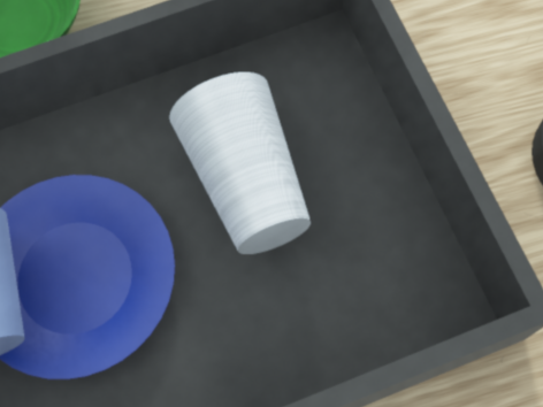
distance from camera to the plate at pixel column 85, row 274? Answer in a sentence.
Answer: The scene depth at the plate at pixel column 85, row 274 is 57.2 cm.
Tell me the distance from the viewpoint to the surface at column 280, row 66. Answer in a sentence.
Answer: The distance from the camera to the surface at column 280, row 66 is 62.9 cm.
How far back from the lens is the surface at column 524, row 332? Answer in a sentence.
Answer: Along the camera's viewing axis, the surface at column 524, row 332 is 49.4 cm out.
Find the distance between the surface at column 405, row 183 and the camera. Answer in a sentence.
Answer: From the look of it, the surface at column 405, row 183 is 59.4 cm from the camera.
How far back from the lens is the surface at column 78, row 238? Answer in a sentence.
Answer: In this image, the depth of the surface at column 78, row 238 is roughly 58.1 cm.
